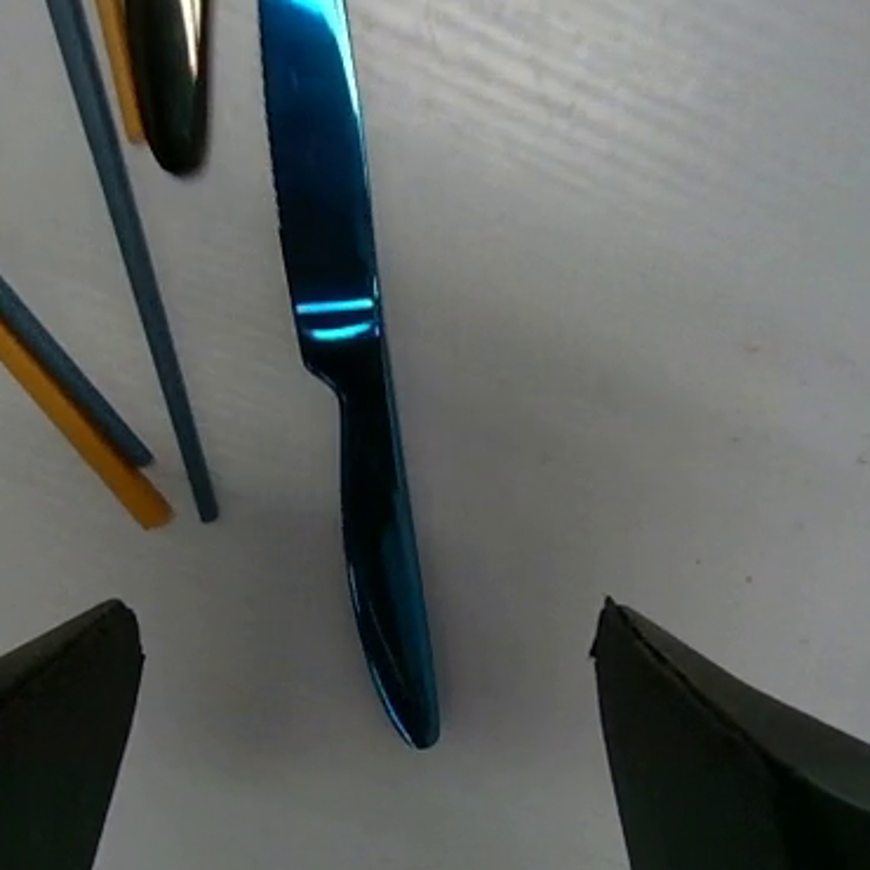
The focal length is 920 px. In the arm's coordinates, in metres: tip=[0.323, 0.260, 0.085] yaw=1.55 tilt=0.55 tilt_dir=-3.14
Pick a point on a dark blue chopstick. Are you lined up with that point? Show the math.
Dark blue chopstick: at (83, 90)
Going straight down, the gripper lands at: (383, 493)
Error right in the picture ≈ -0.062 m
Error up in the picture ≈ 0.087 m
Picture right, in the arm's axes = (cos(yaw), sin(yaw)) = (cos(1.55), sin(1.55)) = (0.021, 1.000)
Picture up, in the arm's axes = (-sin(yaw), cos(yaw)) = (-1.000, 0.021)
Move = error right · picture right + error up · picture up = -0.062 · (0.021, 1.000) + 0.087 · (-1.000, 0.021) = (-0.088, -0.060) m
Target = tip + move = (0.323, 0.260) + (-0.088, -0.060) = (0.235, 0.200) m
Length of the move = √((-0.088)² + (-0.060)²) = 0.107 m
Lined up (within 0.02 m)? 0.107 ≥ 0.02, so no
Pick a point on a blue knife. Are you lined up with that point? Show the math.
Blue knife: at (318, 154)
Going straight down, the gripper lands at: (383, 493)
Error right in the picture ≈ -0.014 m
Error up in the picture ≈ 0.075 m
Picture right, in the arm's axes = (cos(yaw), sin(yaw)) = (cos(1.55), sin(1.55)) = (0.021, 1.000)
Picture up, in the arm's axes = (-sin(yaw), cos(yaw)) = (-1.000, 0.021)
Move = error right · picture right + error up · picture up = -0.014 · (0.021, 1.000) + 0.075 · (-1.000, 0.021) = (-0.075, -0.012) m
Target = tip + move = (0.323, 0.260) + (-0.075, -0.012) = (0.248, 0.248) m
Length of the move = √((-0.075)² + (-0.012)²) = 0.076 m
Lined up (within 0.02 m)? 0.076 ≥ 0.02, so no
